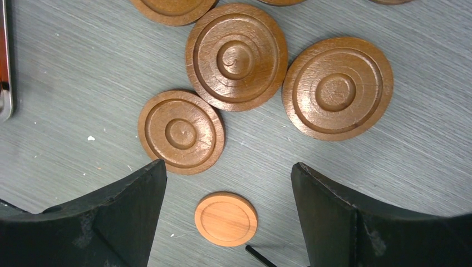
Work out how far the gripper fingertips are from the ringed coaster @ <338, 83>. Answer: I estimate 16.9 centimeters.
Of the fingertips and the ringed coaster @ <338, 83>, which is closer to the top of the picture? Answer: The ringed coaster @ <338, 83> is nearer the top of the picture than the fingertips.
